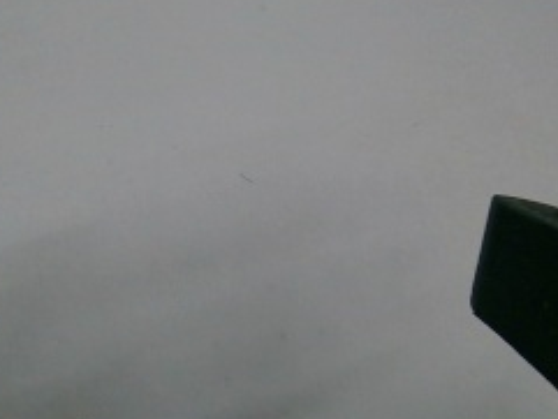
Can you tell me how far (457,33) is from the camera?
227 millimetres

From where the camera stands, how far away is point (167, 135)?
158mm

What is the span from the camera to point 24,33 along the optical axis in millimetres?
168

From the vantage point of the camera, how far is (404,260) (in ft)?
0.505

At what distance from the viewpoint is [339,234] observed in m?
0.153

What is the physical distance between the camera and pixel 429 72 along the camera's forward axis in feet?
0.679

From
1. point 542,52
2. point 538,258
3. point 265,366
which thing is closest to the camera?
point 538,258

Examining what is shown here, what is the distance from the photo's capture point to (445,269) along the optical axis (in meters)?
0.156

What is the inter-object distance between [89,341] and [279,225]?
63 millimetres

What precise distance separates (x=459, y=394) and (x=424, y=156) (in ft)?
0.259

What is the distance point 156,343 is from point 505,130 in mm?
149

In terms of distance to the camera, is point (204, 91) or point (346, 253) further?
point (204, 91)

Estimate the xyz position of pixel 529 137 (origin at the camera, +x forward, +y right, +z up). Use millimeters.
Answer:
(198, 89, 26)

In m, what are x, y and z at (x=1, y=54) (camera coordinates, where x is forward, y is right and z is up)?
(0.160, -0.096, 0.054)

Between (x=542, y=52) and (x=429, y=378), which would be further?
(x=542, y=52)

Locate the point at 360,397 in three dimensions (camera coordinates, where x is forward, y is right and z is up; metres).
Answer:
(0.128, 0.019, -0.046)

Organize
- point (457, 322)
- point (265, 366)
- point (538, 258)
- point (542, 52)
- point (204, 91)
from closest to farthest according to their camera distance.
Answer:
point (538, 258), point (265, 366), point (457, 322), point (204, 91), point (542, 52)

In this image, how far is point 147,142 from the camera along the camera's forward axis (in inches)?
6.09

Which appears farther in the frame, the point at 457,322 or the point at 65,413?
the point at 457,322

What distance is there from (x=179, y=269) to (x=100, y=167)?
4.1cm

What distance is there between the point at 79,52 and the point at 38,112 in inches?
1.27

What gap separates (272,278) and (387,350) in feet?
0.114

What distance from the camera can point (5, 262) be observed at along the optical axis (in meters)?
0.122
